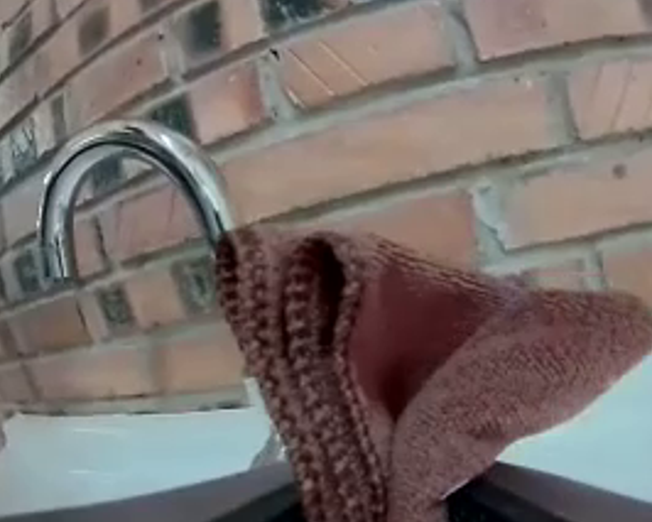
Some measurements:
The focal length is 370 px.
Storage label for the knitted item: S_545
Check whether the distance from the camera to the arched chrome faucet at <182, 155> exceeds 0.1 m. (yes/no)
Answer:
Yes
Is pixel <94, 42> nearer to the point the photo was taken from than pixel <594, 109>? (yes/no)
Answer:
No
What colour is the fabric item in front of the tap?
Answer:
Reddish brown
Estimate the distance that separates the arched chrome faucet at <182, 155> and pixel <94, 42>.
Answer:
Approx. 0.220 m
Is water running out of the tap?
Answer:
No, it isn't
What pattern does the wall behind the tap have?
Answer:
Brick
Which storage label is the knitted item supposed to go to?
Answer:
The knitted item should go to S_545.
